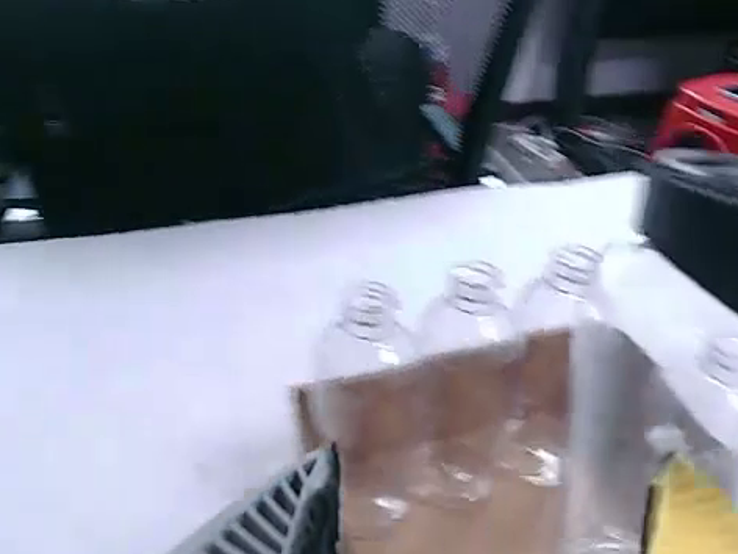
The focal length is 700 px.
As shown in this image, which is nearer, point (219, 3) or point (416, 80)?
point (219, 3)

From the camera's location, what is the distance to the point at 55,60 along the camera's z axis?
1.777 feet

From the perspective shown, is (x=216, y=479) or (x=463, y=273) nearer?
(x=463, y=273)

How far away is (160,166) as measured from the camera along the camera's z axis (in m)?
0.625

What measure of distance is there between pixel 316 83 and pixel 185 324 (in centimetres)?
27.2

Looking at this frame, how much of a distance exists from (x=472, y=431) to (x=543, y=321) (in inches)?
2.92

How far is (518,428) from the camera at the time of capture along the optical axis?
0.330 meters

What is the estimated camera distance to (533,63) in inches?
90.74

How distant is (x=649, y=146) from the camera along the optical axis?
2259 millimetres

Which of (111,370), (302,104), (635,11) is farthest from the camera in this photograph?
(635,11)

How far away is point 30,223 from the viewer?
2.307 feet

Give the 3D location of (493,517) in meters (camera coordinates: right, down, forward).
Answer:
(0.054, 0.104, 0.299)

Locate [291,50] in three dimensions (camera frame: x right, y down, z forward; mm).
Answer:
(-60, -175, 560)

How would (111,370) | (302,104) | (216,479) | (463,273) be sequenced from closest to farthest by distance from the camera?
(463,273)
(216,479)
(111,370)
(302,104)

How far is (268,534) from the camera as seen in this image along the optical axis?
0.097 metres

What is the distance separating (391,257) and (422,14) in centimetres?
22.4

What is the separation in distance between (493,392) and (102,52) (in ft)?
1.334

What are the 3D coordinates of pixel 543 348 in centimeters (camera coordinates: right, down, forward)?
(7.1, 2.9, 28.3)

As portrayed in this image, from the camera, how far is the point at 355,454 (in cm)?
29.7

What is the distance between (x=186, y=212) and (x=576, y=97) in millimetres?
1867

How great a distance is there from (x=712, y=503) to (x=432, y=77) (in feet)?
1.854

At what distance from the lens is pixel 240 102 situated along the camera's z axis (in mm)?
589

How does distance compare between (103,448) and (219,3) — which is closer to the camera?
(103,448)
